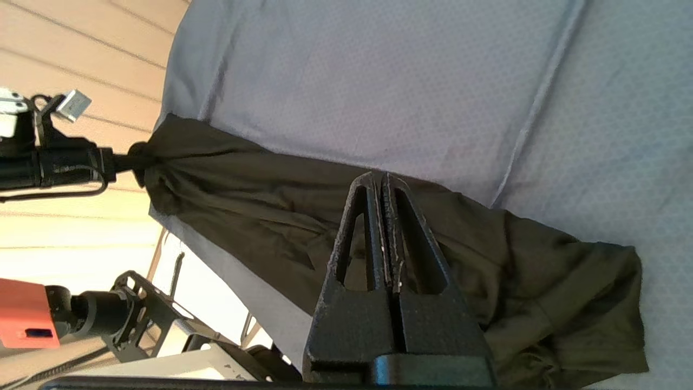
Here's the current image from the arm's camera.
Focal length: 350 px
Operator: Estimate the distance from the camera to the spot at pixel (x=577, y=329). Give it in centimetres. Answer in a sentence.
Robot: From the look of it, the spot at pixel (x=577, y=329) is 27.3 cm from the camera.
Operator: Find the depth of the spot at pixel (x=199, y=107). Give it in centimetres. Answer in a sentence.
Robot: The distance from the camera to the spot at pixel (x=199, y=107) is 58.3 cm.
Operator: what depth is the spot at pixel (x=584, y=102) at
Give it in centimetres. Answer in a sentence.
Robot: The spot at pixel (x=584, y=102) has a depth from the camera of 30.4 cm.
